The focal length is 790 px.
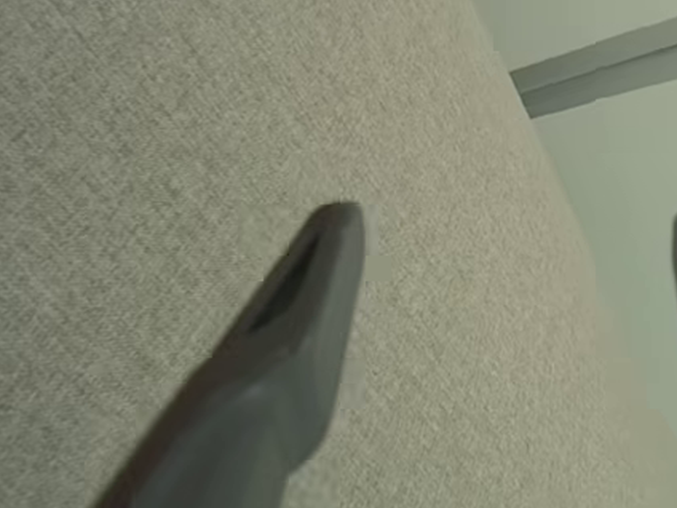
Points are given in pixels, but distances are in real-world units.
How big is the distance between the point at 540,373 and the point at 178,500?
312 mm

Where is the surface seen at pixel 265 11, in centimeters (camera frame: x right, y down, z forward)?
(-2.2, -7.2, 23.4)

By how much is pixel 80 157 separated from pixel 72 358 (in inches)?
1.64

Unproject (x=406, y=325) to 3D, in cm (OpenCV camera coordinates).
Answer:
(2.3, 2.4, 26.8)

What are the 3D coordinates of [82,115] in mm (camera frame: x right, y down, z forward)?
(-54, -30, 176)

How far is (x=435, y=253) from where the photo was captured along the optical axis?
0.297 metres

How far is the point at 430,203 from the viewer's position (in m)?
0.301

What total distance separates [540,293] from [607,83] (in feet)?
1.586

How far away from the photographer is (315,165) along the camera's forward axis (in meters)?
0.239

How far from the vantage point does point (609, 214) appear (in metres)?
0.913

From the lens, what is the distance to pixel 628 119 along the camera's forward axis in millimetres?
809

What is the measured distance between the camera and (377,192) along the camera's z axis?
0.267 metres

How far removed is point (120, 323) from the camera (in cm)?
17.7

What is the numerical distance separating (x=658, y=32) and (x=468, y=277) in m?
0.535

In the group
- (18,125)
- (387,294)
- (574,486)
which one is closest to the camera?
(18,125)

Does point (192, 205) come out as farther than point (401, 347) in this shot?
No

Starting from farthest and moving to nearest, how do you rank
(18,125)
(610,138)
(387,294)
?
(610,138) → (387,294) → (18,125)

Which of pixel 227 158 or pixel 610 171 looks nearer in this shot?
pixel 227 158

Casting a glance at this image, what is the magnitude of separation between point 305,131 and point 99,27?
0.241 feet

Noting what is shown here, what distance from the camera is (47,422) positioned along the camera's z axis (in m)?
0.162

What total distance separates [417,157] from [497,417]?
11.1 centimetres

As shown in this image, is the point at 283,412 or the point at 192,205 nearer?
the point at 283,412

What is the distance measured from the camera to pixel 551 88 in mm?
811
